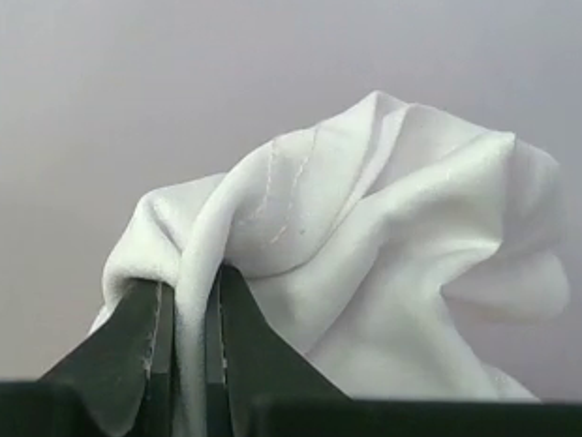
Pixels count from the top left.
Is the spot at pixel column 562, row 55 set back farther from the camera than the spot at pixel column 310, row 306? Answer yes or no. yes
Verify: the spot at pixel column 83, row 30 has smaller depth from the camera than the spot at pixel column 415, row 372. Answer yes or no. no
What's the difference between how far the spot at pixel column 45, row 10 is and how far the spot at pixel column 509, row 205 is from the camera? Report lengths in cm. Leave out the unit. 20.0
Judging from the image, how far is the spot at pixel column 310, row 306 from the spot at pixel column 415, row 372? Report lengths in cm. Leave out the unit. 2.8
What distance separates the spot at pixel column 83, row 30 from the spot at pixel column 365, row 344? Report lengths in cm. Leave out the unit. 27.1
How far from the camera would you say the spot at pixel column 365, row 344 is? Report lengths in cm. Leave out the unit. 16.5
